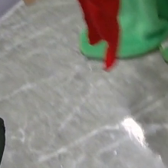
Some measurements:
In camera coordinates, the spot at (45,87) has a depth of 492 millimeters.
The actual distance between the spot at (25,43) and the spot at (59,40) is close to 70 millimeters.
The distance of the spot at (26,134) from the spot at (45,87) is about 83 millimeters.
